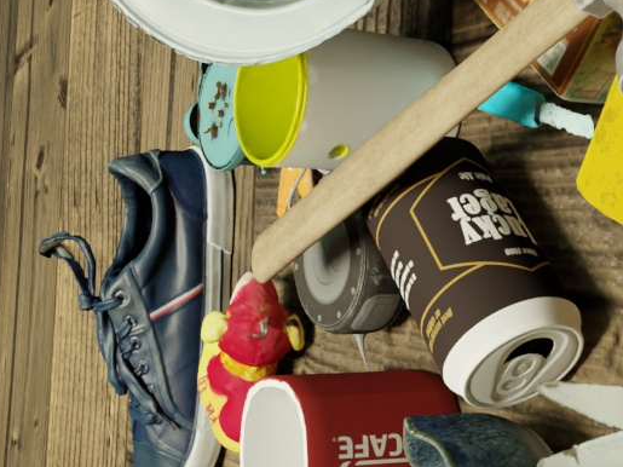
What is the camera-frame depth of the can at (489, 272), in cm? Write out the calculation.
Edges: (401, 176), (535, 396)
True size across the line of sight: about 12.8 cm
Size in the image = sqrt((535 - 401)^2 + (396 - 176)^2) = 258 px
Focal length: about 1110 px
Distance from the camera = focal length * true size / size in the image = 1110 * 12.8 / 258 = 55.1 cm
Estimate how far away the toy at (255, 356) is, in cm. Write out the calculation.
Edges: (250, 273), (232, 451)
True size across the line of sight: about 12.4 cm
Size in the image = sqrt((250 - 232)^2 + (451 - 273)^2) = 179 px
Distance from the camera = focal length * true size / size in the image = 1110 * 12.4 / 179 = 76.9 cm
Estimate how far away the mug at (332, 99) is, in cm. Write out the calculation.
Edges: (237, 135), (453, 60)
True size across the line of sight: about 13.0 cm
Size in the image = sqrt((453 - 237)^2 + (135 - 60)^2) = 229 px
Distance from the camera = focal length * true size / size in the image = 1110 * 13.0 / 229 = 63.0 cm
